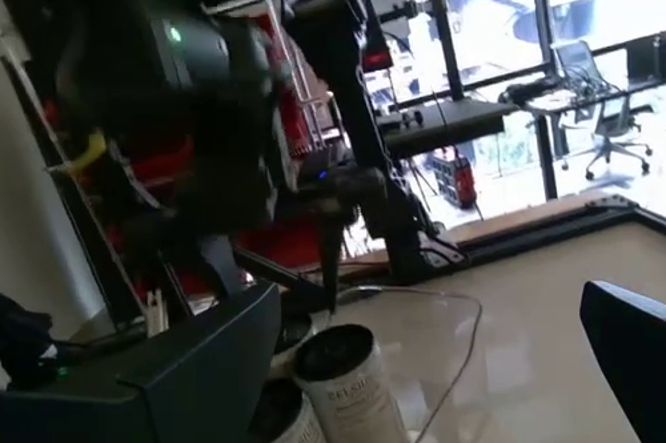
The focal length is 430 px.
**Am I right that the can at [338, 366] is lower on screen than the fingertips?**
yes

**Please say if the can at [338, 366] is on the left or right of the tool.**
left

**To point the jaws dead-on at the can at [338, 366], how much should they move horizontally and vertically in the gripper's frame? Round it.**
left by 5 centimeters, then down by 12 centimeters

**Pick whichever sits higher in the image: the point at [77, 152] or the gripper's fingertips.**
the point at [77, 152]

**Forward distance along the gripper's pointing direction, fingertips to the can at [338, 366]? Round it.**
around 12 centimeters

